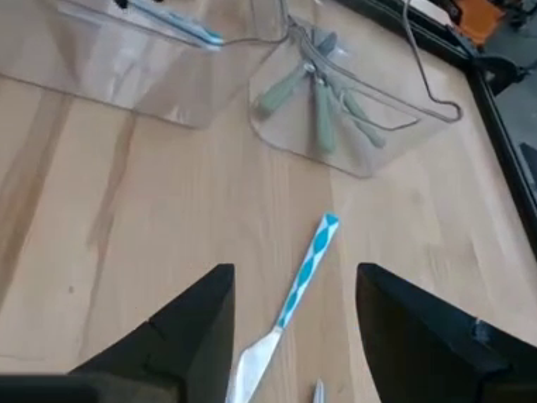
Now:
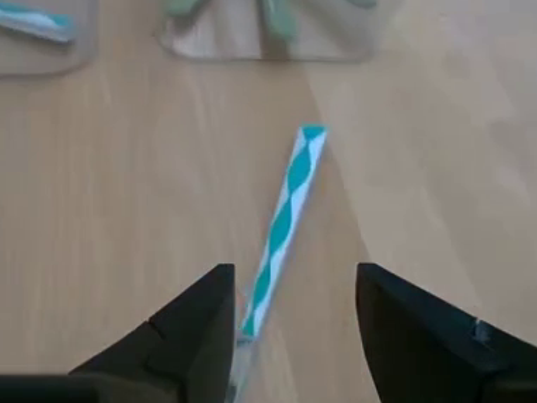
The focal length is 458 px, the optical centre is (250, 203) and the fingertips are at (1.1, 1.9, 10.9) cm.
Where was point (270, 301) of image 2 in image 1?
[294, 311]
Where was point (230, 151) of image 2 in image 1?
[282, 215]
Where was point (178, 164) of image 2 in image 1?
[252, 213]
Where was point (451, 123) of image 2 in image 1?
[405, 238]
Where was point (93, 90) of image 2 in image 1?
[209, 146]
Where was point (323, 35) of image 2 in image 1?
[346, 155]
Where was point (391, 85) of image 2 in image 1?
[378, 202]
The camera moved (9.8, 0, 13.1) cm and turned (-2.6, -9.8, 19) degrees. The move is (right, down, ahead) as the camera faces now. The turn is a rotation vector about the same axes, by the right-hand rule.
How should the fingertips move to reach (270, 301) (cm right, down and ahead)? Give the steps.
Match in image 1: (294, 311)
Lens distortion: small
Corrected for the turn = (294, 311) rotated by (2.6, 9.8, -19) degrees = (404, 259)
Parallax in x = 404 - 270 = 134 px
Pixels from centre = 404 - 250 = 154 px
Depth = (focal length * move right - pixels from centre * move ahead) / parallax = (458 * 9.8 - 154 * 13.1) / 134 = (4488.4 - 2017.4) / 134 = 2471 / 134 = 18.4 cm
Right of the camera = (x - centre x) * depth / focal length = (270 - 250) * 18.4 / 458 = 0.8 cm
Down from the camera = (y - centre y) * depth / focal length = (301 - 203) * 18.4 / 458 = 3.9 cm
From the fingertips = (right, down, depth) - fingertips = (0.8, 3.9, 18.4) - (1.1, 1.9, 10.9) = (-0.3, 2.0, 7.5) cm
Between the fingers? no
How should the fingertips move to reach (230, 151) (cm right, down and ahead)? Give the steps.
Match in image 1: (282, 215)
Lens distortion: small
Corrected for the turn = (282, 215) rotated by (2.6, 9.8, -19) degrees = (360, 170)
Parallax in x = 360 - 230 = 130 px
Pixels from centre = 360 - 250 = 110 px
Depth = (focal length * move right - pixels from centre * move ahead) / parallax = (458 * 9.8 - 110 * 13.1) / 130 = (4488.4 - 1441) / 130 = 3047.4 / 130 = 23.4 cm
Right of the camera = (x - centre x) * depth / focal length = (230 - 250) * 23.4 / 458 = -1.0 cm
Down from the camera = (y - centre y) * depth / focal length = (151 - 203) * 23.4 / 458 = -2.7 cm
From the fingertips = (right, down, depth) - fingertips = (-1.0, -2.7, 23.4) - (1.1, 1.9, 10.9) = (-2.1, -4.6, 12.5) cm
Between the fingers? no
